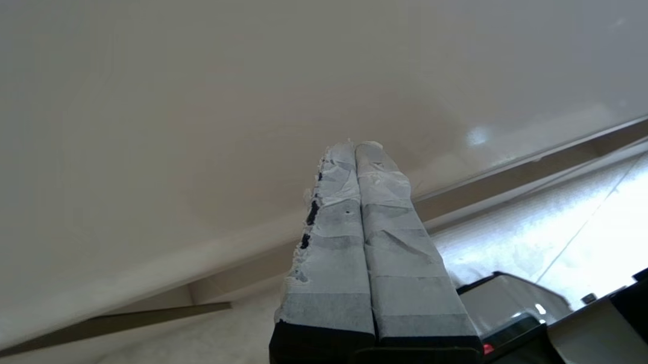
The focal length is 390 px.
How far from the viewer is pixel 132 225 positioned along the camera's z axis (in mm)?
190

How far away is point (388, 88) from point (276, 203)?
0.297ft

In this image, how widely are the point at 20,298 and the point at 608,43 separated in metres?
0.35

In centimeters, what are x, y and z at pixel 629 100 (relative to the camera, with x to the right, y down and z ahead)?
(18.3, -4.9, 23.2)

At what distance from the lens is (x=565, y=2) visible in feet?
0.81

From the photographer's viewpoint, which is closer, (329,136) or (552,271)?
(329,136)

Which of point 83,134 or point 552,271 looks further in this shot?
point 552,271

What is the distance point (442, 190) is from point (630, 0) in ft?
0.61

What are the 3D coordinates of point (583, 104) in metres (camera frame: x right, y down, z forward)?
(0.152, -0.046, 0.229)

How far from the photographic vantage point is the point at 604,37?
24.2 centimetres

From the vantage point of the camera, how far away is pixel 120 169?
0.20 m

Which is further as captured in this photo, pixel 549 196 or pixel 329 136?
pixel 549 196

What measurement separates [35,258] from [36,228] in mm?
14

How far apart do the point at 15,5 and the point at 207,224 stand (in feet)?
0.56

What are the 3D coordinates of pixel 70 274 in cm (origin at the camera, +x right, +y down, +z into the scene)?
(-12.0, 4.4, 18.3)

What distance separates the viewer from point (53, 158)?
195mm

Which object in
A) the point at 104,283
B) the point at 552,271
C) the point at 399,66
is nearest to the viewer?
the point at 104,283

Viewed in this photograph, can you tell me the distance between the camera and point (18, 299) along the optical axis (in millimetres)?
178

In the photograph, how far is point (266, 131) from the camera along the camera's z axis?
0.21 m

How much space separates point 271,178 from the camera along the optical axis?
201 millimetres

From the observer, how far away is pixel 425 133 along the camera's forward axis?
215mm

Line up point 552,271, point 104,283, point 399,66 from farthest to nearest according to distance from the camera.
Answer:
point 552,271, point 399,66, point 104,283

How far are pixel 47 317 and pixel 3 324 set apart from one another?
19 mm
